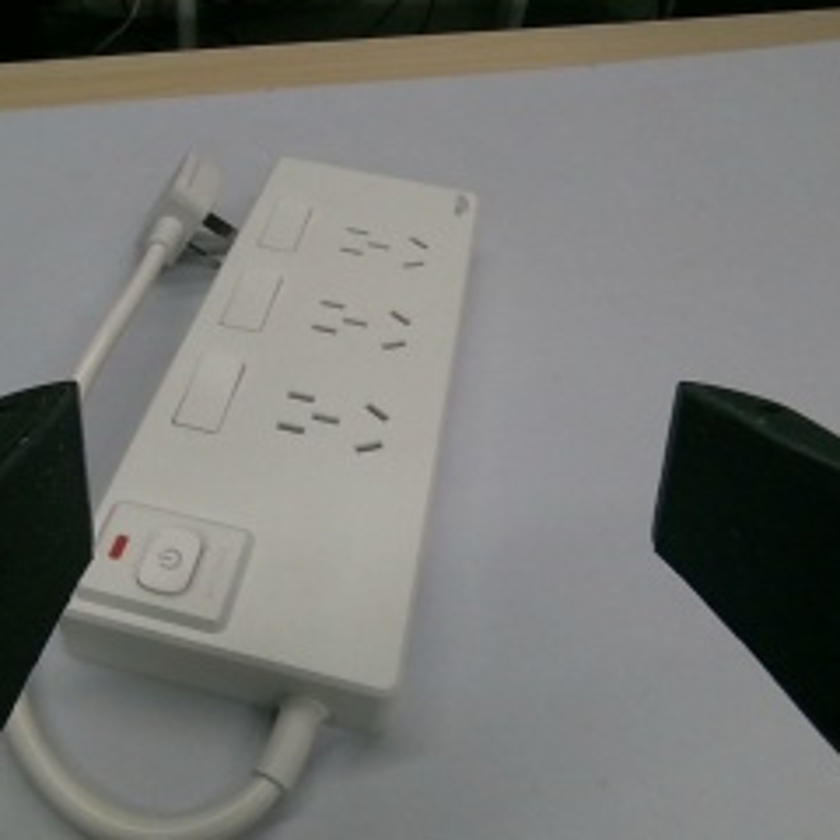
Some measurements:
I'd like to know the width of the power strip.
roughly 82 millimeters

